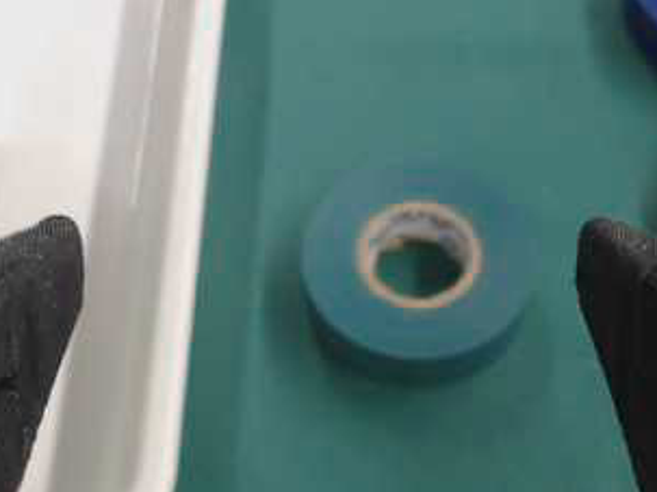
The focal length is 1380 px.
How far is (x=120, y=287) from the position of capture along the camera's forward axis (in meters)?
0.431

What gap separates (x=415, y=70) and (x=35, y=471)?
0.616 feet

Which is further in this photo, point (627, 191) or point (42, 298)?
point (627, 191)

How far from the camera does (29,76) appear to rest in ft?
1.562

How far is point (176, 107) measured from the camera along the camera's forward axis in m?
0.433

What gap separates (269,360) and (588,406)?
0.096m

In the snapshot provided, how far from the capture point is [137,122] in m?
0.465

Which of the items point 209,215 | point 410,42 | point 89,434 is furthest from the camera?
point 410,42

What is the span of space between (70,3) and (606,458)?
0.247 m

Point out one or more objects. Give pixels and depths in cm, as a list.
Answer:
- teal roll (417, 263): 43.5 cm

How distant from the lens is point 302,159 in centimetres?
45.8

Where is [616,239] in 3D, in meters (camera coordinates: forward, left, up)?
(0.151, -0.032, 0.001)

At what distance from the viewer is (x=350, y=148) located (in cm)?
46.0

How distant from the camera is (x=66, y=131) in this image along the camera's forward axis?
0.464 metres

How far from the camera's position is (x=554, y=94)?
473mm

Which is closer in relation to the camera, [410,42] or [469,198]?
[469,198]

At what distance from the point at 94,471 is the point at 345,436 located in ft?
0.241

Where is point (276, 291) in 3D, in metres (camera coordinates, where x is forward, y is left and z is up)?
(0.432, 0.016, -0.014)
